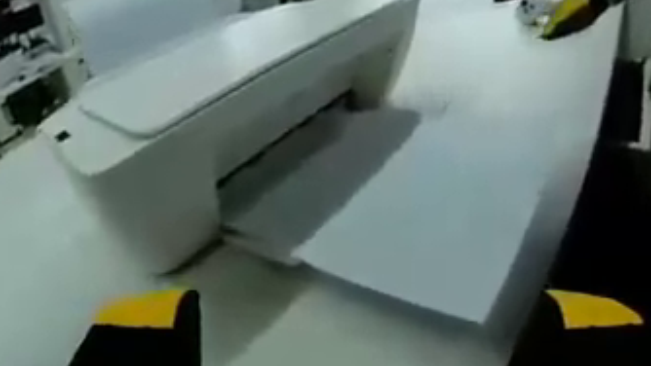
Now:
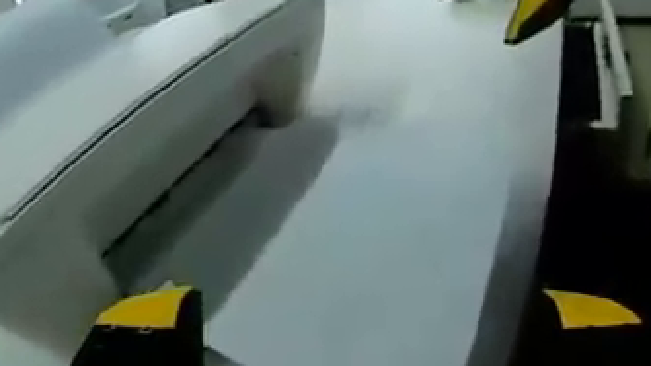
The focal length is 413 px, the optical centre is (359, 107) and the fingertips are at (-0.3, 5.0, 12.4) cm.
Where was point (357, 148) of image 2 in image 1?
[431, 135]
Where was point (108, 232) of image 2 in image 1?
[219, 171]
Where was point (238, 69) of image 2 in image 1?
[349, 53]
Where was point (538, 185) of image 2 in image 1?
[575, 179]
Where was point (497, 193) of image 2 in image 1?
[542, 169]
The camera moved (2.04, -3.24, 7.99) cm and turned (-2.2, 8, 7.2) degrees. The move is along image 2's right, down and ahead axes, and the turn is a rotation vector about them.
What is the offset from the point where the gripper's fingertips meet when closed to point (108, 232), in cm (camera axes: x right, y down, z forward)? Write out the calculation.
Same point in image 1: (219, 171)
Lens distortion: too large to triangulate
Depth by eye ≈ 28.0 cm
Right of the camera ≈ -20.5 cm
Down from the camera ≈ 10.3 cm
From the fingertips = (right, down, depth) − fingertips = (-20.5, 10.3, 28.0) − (-0.3, 5.0, 12.4) = (-20.2, 5.3, 15.6) cm
Would closing now pinch that exact spot? no
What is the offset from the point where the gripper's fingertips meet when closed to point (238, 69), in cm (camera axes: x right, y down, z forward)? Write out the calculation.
Same point in image 1: (349, 53)
Lens distortion: too large to triangulate
Depth by eye ≈ 31.4 cm
Right of the camera ≈ -9.5 cm
Down from the camera ≈ -3.0 cm
From the fingertips = (right, down, depth) − fingertips = (-9.5, -3.0, 31.4) − (-0.3, 5.0, 12.4) = (-9.2, -8.0, 19.0) cm
Would closing now pinch that exact spot? no
